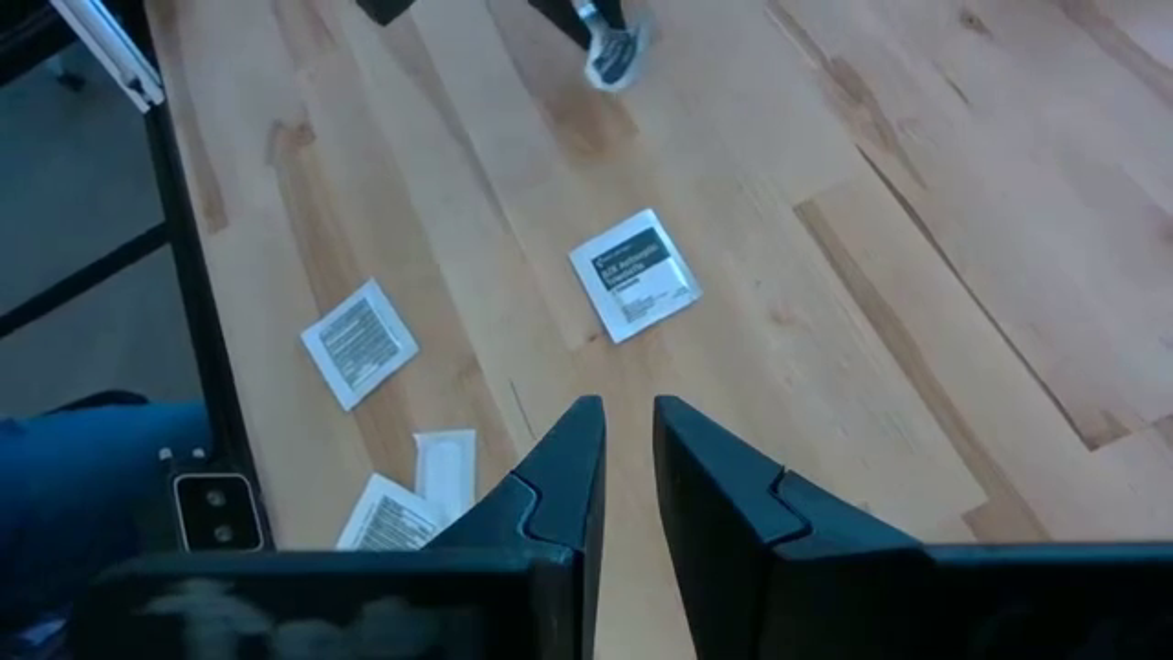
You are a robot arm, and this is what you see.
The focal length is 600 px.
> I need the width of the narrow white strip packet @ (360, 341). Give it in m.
The narrow white strip packet @ (360, 341): about 0.05 meters.
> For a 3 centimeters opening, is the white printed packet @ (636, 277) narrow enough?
no
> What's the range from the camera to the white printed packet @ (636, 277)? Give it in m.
0.30 meters or so.
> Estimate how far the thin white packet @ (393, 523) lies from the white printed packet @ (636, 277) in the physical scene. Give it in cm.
17 centimeters or so.
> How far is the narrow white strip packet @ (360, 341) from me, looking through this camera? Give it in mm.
Maybe 330 millimeters.
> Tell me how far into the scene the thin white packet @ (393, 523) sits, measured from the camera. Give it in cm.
It's roughly 30 centimeters from the lens.
